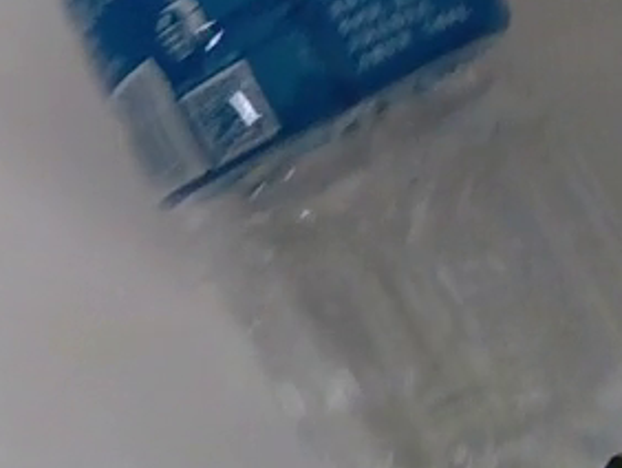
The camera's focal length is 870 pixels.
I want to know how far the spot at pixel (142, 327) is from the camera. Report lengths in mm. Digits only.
177
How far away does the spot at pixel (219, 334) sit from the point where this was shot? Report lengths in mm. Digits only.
178
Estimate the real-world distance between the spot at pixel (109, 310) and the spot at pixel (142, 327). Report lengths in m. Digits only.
0.008
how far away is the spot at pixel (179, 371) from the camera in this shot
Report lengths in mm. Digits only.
178
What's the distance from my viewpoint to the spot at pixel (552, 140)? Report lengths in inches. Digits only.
7.3
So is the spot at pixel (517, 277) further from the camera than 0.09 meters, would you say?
Yes.
